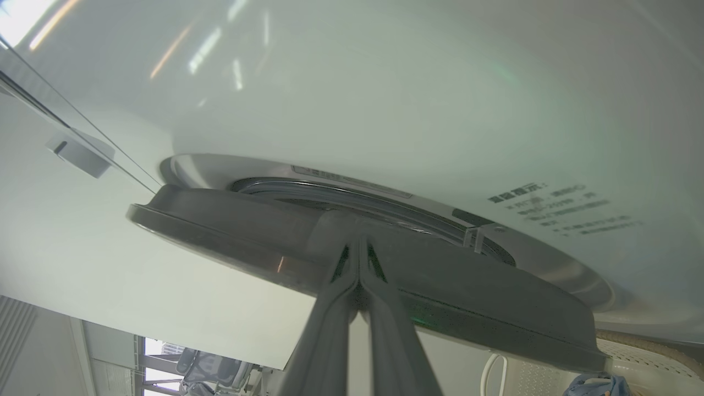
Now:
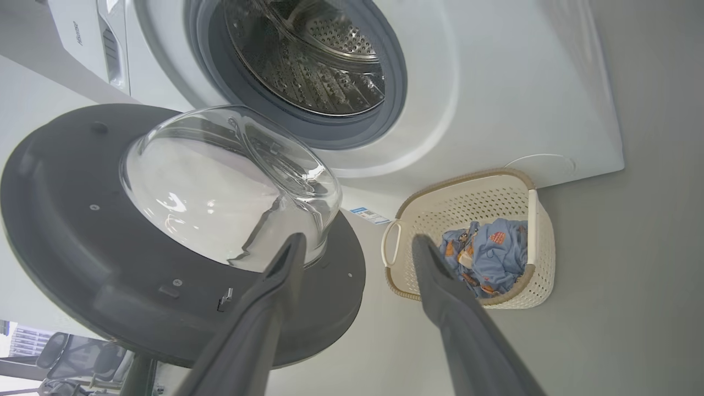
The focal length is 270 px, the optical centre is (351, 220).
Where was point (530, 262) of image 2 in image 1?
out of view
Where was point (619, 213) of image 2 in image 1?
out of view
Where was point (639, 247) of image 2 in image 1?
out of view
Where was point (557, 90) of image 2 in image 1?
out of view
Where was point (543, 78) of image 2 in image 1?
out of view
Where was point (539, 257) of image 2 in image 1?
out of view
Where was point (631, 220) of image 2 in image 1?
out of view
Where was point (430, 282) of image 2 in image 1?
on the gripper
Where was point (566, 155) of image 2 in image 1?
out of view
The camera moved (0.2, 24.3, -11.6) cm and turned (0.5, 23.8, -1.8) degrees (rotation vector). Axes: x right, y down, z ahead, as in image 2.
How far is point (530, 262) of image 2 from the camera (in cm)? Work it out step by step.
Match in image 1: out of view, so can't triangulate
Estimated depth ~ 36.0 cm
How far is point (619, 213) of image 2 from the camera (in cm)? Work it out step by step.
Match in image 1: out of view, so can't triangulate
Estimated depth ~ 41.6 cm
